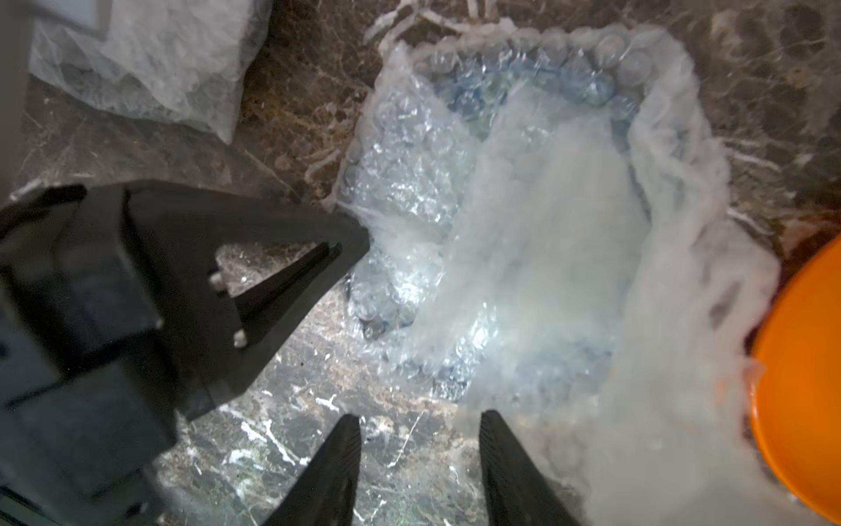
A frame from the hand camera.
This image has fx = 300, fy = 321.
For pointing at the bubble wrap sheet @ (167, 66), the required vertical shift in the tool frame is up.
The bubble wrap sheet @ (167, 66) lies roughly 17.0 cm from the fingertips.
